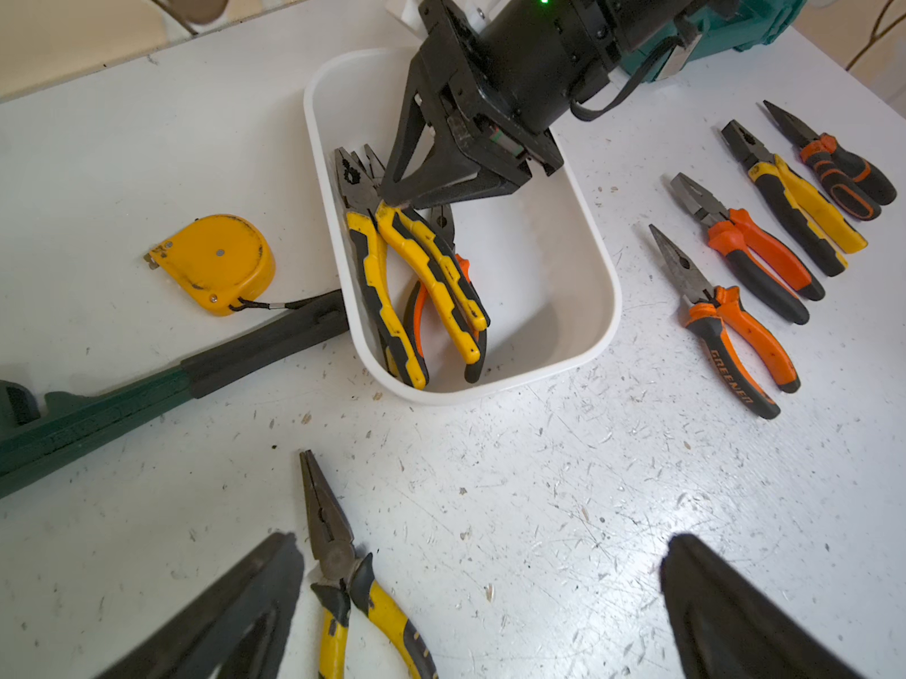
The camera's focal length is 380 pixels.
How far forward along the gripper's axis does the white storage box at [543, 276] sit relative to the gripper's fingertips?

About 23.0cm.

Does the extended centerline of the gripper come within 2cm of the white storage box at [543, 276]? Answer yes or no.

No.

